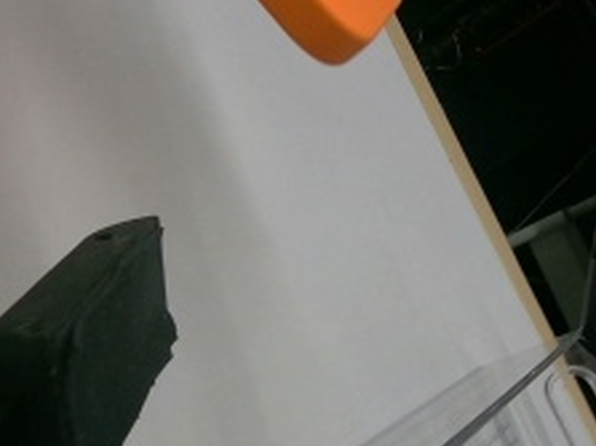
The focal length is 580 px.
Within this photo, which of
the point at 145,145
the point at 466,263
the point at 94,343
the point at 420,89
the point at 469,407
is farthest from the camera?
the point at 420,89

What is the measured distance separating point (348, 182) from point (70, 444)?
30.2 centimetres

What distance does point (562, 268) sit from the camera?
166.2 cm

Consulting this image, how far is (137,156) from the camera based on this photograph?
247 mm

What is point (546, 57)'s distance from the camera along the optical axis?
180.9cm

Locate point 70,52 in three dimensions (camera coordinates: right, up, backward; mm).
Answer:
(-95, 72, -248)

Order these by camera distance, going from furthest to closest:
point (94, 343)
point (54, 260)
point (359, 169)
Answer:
1. point (359, 169)
2. point (54, 260)
3. point (94, 343)

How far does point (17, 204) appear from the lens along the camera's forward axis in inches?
7.89

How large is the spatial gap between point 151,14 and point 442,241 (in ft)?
0.791

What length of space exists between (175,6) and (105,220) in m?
0.147

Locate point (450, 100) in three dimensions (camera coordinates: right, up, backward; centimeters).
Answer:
(55.1, 44.5, -206.3)

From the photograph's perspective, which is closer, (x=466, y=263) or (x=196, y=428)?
(x=196, y=428)

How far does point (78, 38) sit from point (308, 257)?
14.6cm

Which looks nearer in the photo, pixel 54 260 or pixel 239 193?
pixel 54 260

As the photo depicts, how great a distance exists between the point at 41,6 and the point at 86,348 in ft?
0.738

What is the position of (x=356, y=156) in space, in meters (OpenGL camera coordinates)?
(0.039, 0.044, -0.378)

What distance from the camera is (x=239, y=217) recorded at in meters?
0.274

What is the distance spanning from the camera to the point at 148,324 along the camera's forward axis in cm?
8.4

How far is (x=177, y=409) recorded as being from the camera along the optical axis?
0.207 meters

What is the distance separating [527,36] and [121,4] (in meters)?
1.922

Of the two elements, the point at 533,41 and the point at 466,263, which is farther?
the point at 533,41

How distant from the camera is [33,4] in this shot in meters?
0.245

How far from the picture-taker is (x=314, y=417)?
250 mm
